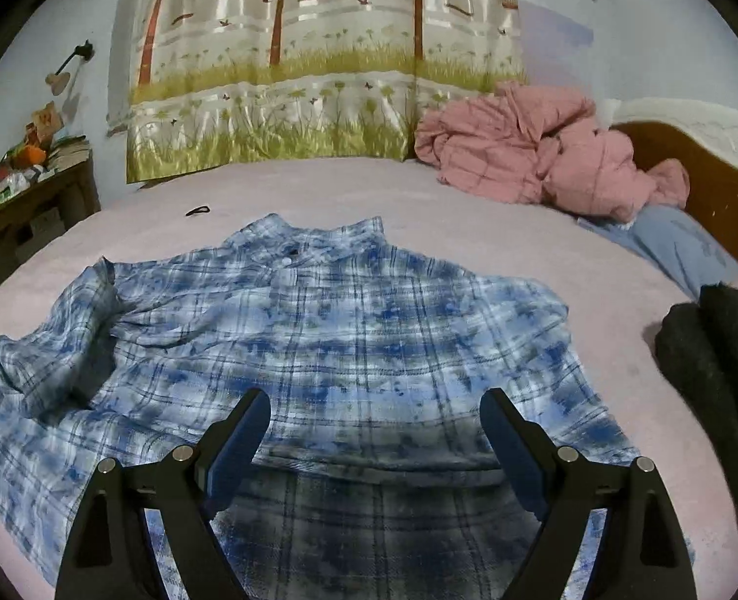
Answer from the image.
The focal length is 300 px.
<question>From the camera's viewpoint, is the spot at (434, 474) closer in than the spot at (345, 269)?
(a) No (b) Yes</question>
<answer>(b) Yes</answer>
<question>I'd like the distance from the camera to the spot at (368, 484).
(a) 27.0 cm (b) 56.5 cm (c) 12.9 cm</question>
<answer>(c) 12.9 cm</answer>
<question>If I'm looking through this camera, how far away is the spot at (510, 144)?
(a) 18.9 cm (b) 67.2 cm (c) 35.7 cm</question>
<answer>(b) 67.2 cm</answer>
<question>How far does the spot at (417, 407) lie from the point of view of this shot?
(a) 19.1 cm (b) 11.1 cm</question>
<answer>(a) 19.1 cm</answer>
